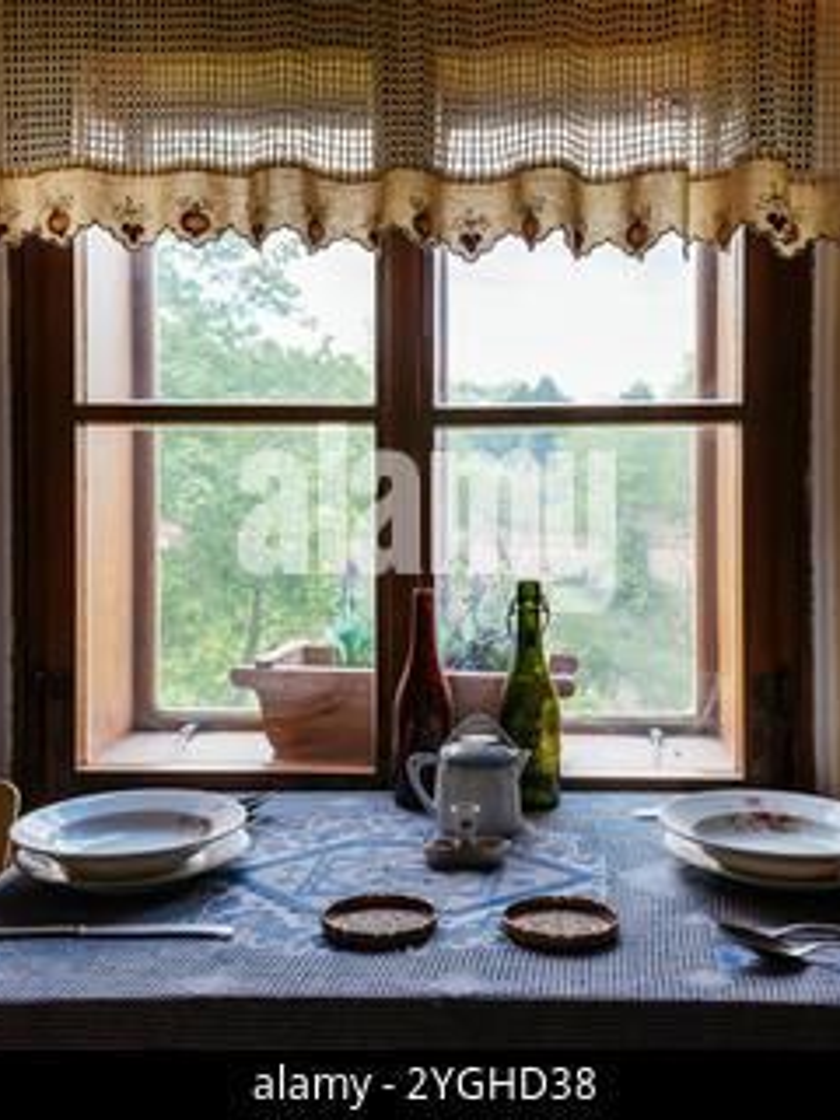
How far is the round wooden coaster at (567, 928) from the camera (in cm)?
103.3
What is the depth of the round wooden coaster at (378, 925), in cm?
103.4
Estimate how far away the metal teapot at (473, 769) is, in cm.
124.4
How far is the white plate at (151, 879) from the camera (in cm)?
113.2
